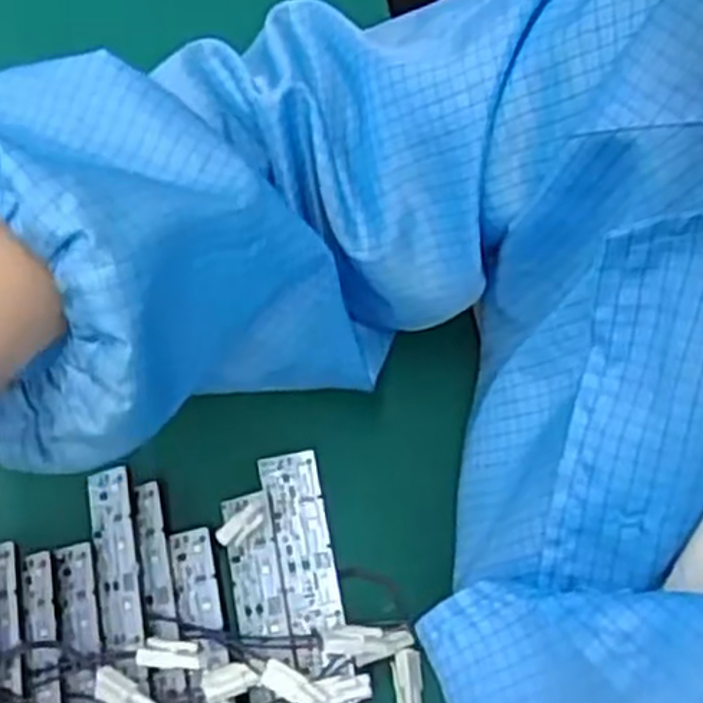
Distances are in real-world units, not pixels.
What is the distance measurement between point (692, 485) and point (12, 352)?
6.94 inches

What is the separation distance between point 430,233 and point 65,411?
0.148 meters

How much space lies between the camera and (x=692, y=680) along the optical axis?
208 mm

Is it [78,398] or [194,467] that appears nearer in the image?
[78,398]

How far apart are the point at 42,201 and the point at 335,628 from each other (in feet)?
0.727

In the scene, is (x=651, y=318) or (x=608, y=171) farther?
(x=608, y=171)

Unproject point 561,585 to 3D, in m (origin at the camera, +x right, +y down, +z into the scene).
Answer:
(0.060, 0.067, 0.276)

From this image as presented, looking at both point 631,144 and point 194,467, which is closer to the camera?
point 631,144

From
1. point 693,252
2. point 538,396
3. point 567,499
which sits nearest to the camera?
point 693,252

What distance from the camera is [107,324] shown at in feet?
0.793

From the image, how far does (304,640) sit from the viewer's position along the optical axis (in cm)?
38.5

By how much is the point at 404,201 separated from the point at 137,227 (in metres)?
0.127

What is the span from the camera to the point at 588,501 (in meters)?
0.269

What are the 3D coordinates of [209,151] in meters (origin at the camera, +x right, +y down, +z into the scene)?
(-0.043, -0.060, 0.297)

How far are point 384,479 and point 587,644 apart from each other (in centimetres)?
20.6

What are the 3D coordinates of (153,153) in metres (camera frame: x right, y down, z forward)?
(-0.059, -0.059, 0.294)

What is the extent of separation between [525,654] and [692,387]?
9.1 centimetres

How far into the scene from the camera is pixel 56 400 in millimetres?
266

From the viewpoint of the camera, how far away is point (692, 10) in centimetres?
27.0

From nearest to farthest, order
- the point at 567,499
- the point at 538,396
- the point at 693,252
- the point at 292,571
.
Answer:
the point at 693,252, the point at 567,499, the point at 538,396, the point at 292,571

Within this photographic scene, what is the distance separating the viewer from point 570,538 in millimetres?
274

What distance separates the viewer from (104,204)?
0.240m

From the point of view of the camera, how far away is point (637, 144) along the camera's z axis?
0.932 feet
